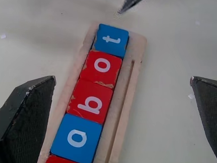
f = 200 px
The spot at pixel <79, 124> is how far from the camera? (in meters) 0.160 meters
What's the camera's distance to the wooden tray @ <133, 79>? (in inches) 7.4 inches
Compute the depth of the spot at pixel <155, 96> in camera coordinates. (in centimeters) 18.8 centimeters
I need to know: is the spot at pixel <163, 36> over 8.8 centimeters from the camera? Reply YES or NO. YES
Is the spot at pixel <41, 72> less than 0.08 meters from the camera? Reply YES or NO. NO
